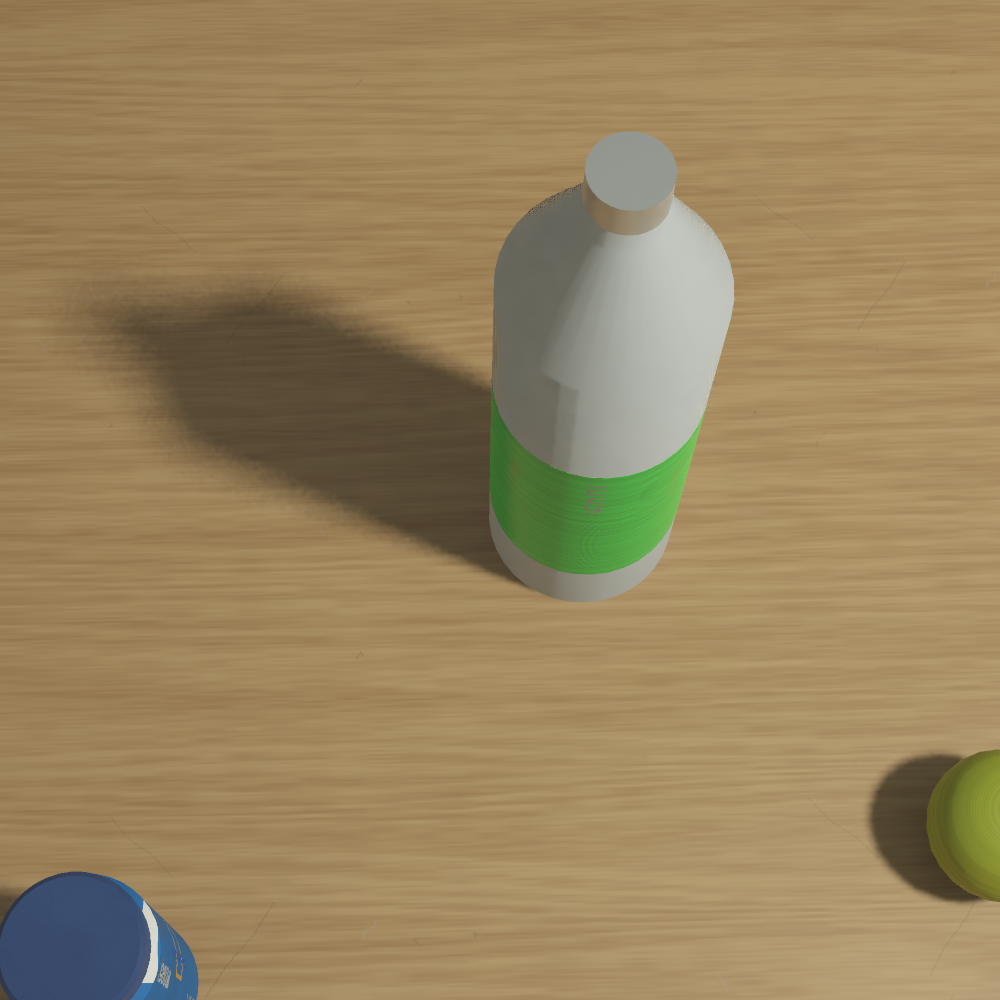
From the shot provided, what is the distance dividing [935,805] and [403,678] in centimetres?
24.6

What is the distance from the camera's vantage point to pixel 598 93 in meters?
0.973

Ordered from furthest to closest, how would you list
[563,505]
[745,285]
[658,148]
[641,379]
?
1. [745,285]
2. [563,505]
3. [641,379]
4. [658,148]

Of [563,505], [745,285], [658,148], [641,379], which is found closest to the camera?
[658,148]

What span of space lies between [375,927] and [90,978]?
16.6 centimetres

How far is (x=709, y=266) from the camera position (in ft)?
2.119

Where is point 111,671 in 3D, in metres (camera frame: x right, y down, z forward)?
(-0.181, 0.080, 0.852)

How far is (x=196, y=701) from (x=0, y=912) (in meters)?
0.126

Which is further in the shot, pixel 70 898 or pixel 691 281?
pixel 70 898

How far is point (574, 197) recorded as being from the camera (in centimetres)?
62.6

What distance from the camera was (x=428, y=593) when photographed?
0.868m

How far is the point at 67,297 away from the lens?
3.031 feet

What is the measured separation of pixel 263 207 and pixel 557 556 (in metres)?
0.264

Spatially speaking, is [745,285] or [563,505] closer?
[563,505]

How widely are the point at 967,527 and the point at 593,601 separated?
18.6 centimetres

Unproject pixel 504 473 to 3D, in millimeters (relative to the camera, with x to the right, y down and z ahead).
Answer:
(2, -11, 776)

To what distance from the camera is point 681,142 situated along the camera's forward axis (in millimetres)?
962

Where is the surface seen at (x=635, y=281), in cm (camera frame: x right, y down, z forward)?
(4.6, -7.4, 62.0)

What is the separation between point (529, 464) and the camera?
73.8cm

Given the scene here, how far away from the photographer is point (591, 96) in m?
0.972

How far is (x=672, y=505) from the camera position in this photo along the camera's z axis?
2.627 feet

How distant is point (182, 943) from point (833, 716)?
0.311m
